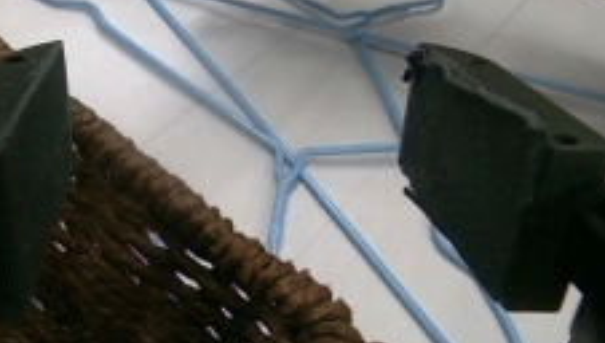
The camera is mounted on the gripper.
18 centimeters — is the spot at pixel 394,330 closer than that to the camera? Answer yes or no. no
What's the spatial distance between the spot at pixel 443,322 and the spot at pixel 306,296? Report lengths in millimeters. My estimate is 163 millimeters.
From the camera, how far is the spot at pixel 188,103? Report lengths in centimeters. Roughly 30 centimeters.
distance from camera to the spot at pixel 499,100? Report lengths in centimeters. The depth is 9 centimeters.
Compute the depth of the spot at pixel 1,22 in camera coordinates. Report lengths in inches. Looks like 12 inches.
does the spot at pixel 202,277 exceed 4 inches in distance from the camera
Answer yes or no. yes
